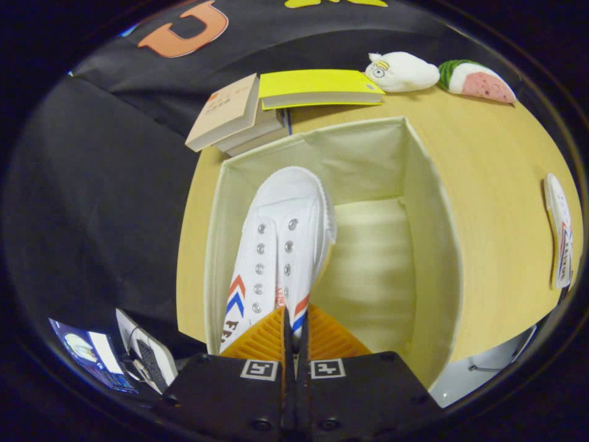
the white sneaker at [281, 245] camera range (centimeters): 14
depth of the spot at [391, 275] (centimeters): 25
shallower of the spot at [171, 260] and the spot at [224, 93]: spot at [224, 93]
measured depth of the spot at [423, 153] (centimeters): 12
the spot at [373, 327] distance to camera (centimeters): 23
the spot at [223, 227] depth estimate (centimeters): 20
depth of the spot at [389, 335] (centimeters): 21
